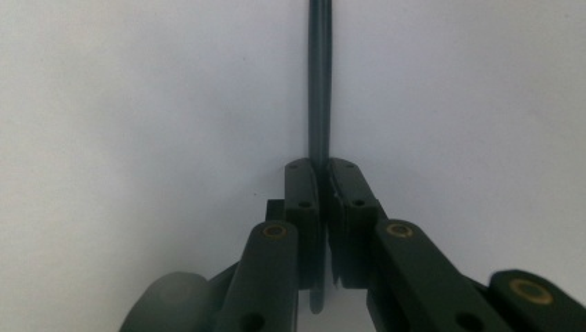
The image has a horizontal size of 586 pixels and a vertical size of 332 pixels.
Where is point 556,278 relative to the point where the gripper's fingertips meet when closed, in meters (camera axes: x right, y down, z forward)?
(0.091, 0.036, 0.001)

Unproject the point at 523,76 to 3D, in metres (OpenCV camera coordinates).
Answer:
(0.080, -0.031, 0.104)

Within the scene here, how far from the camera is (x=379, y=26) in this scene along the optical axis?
10.2 cm

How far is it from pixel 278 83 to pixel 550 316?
3.55 inches

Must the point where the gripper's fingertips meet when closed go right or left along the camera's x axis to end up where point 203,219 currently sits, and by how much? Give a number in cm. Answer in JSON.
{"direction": "left", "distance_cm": 4.2}

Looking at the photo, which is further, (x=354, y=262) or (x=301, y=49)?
(x=301, y=49)

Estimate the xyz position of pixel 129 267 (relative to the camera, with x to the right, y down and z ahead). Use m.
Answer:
(-0.062, 0.039, 0.114)

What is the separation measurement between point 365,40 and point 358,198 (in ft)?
0.20

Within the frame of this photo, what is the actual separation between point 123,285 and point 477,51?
15.5 centimetres

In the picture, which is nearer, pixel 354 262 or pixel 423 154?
pixel 354 262

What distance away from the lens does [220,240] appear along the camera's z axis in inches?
4.41

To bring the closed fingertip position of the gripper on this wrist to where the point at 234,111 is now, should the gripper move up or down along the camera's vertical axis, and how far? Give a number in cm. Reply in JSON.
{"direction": "up", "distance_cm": 2.6}

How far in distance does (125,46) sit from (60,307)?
10.3 centimetres

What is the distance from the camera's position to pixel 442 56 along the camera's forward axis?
10.3 cm

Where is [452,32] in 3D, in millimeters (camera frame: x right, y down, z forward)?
(55, -45, 102)

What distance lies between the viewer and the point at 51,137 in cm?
10.8

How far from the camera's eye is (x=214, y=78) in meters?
0.10

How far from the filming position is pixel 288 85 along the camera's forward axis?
10.5 centimetres

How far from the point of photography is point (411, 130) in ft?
0.35

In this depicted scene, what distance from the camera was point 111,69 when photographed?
0.343 feet

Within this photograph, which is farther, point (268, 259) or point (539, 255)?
point (539, 255)

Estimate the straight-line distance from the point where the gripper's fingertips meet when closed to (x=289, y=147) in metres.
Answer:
0.02

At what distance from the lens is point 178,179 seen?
4.31 inches

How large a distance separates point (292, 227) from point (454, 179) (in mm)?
73
